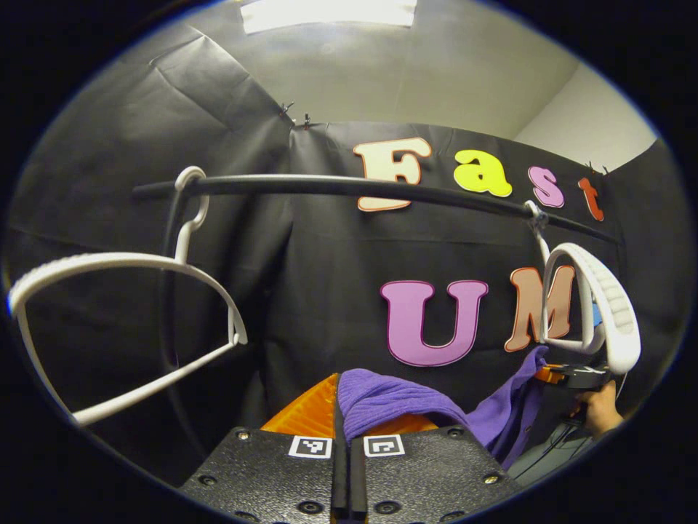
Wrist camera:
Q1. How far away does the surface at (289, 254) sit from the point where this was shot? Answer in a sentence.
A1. The depth of the surface at (289, 254) is 61.9 cm.

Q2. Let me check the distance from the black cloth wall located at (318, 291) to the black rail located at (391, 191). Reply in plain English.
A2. Straight-line distance, the black cloth wall located at (318, 291) to the black rail located at (391, 191): 46.2 cm.

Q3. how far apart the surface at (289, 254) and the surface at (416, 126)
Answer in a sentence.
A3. The surface at (289, 254) and the surface at (416, 126) are 74.8 cm apart.

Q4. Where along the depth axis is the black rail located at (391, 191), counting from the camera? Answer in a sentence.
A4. The black rail located at (391, 191) is at a depth of 17.9 cm.

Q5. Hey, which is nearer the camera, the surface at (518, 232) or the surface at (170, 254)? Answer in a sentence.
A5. Of the surface at (518, 232) and the surface at (170, 254), the lower depth value goes to the surface at (170, 254).

